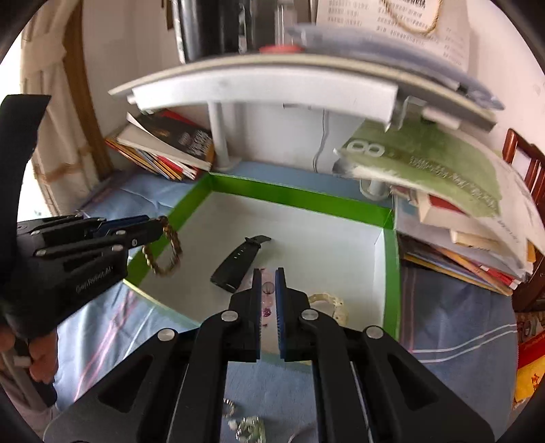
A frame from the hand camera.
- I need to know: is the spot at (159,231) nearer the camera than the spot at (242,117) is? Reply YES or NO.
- YES
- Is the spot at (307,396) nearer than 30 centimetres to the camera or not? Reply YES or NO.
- YES
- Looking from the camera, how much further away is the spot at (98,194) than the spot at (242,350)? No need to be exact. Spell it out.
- thirty-five centimetres
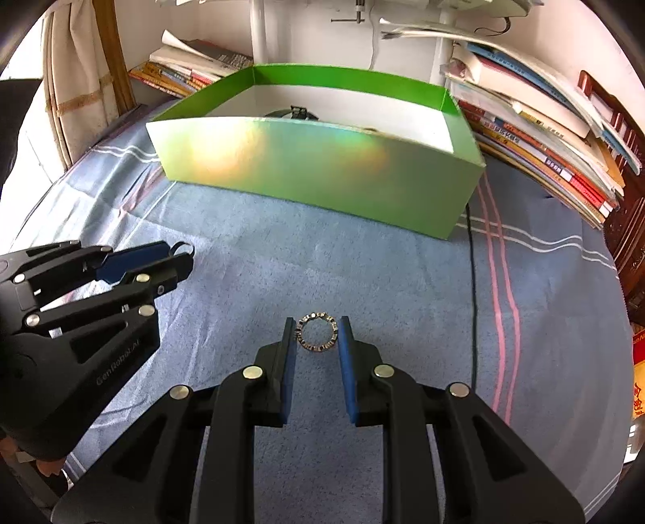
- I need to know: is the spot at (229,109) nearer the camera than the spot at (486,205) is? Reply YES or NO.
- NO
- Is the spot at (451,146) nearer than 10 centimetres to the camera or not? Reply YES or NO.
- NO
